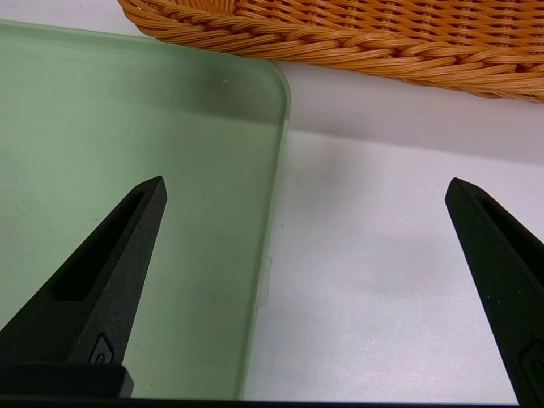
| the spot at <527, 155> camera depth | 9.5 inches |
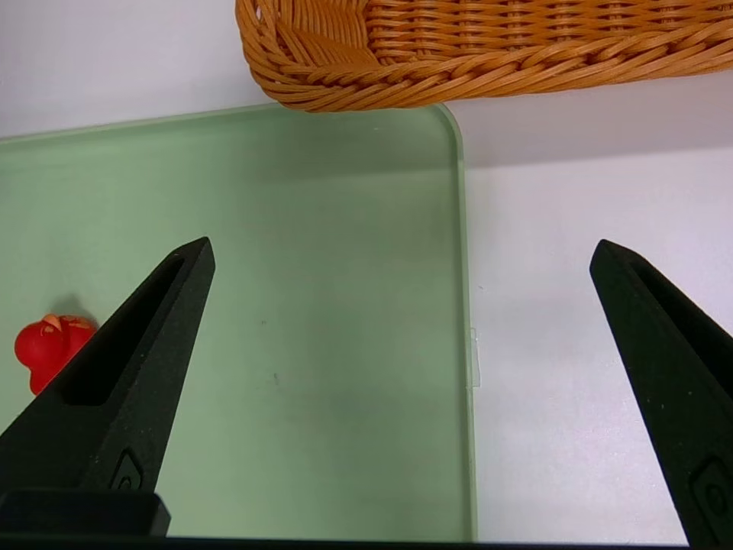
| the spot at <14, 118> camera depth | 13.2 inches |
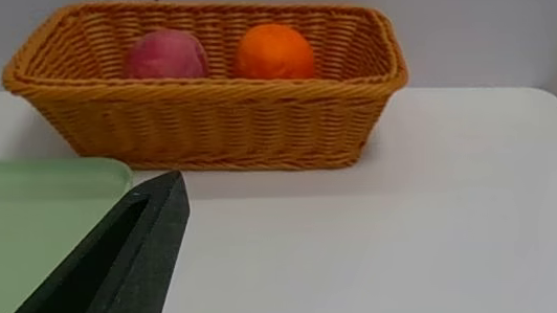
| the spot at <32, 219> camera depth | 19.8 inches |
